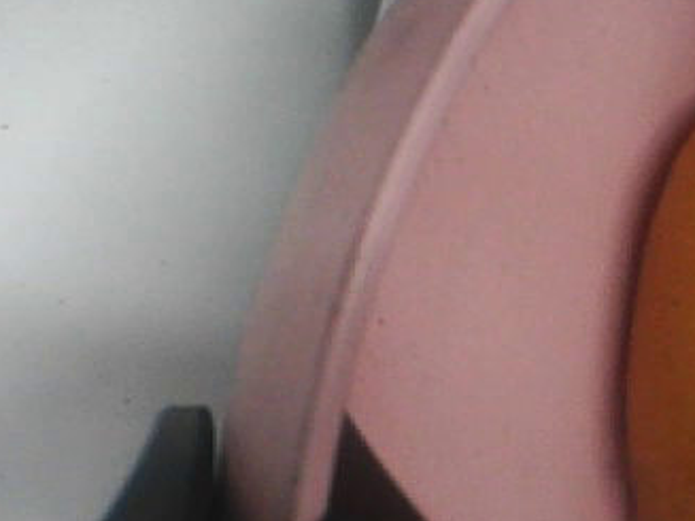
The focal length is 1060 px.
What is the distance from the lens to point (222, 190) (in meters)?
0.200

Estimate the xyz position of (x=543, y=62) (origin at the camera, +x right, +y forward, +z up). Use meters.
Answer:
(0.025, 0.138, 0.025)

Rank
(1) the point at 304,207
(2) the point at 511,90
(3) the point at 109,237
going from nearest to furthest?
(1) the point at 304,207 → (2) the point at 511,90 → (3) the point at 109,237

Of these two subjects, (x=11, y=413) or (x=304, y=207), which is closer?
(x=304, y=207)

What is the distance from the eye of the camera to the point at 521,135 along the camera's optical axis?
14.0cm

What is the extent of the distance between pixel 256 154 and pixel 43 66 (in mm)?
47

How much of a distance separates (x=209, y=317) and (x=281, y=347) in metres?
0.110

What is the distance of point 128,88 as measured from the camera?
18.4 centimetres

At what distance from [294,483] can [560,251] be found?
72mm

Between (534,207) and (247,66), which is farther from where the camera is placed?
(247,66)

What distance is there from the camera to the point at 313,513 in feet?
0.300

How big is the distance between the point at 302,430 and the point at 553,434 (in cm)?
7.2

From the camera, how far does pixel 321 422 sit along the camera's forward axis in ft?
0.289

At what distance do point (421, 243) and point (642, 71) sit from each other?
0.045 metres

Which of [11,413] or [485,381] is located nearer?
[485,381]

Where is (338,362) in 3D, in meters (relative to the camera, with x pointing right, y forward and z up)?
(-0.001, 0.088, -0.008)

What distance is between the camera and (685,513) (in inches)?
6.03

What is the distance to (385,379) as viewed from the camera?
129mm

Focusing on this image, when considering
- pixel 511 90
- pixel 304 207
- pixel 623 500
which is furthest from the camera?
pixel 623 500

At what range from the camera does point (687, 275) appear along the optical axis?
5.94 inches

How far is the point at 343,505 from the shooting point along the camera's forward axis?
3.69 inches

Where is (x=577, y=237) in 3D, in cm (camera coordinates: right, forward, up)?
(3.1, 15.1, 0.3)

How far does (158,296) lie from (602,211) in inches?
3.23
